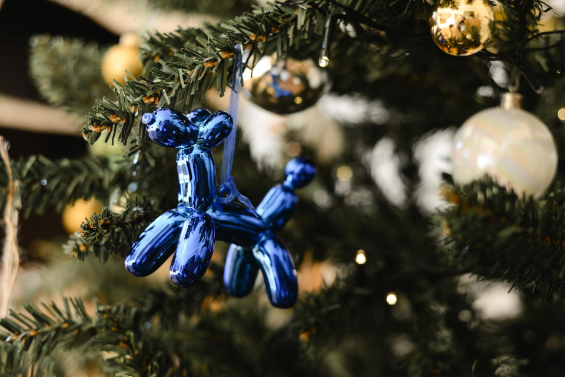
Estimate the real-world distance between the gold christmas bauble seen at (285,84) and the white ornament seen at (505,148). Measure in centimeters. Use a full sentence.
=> The segment joining the gold christmas bauble seen at (285,84) and the white ornament seen at (505,148) has a length of 15.1 centimeters.
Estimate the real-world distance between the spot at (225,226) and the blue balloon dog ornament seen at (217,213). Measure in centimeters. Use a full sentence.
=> The segment joining the spot at (225,226) and the blue balloon dog ornament seen at (217,213) has a length of 0.8 centimeters.
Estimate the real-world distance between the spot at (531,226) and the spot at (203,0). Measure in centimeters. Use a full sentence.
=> The segment joining the spot at (531,226) and the spot at (203,0) has a length of 36.7 centimeters.
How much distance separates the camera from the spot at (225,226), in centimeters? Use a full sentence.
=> The camera is separated from the spot at (225,226) by 34.6 centimeters.
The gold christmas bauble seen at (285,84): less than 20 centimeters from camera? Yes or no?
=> No
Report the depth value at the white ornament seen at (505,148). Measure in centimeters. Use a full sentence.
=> The range from the camera to the white ornament seen at (505,148) is 39.3 centimeters.
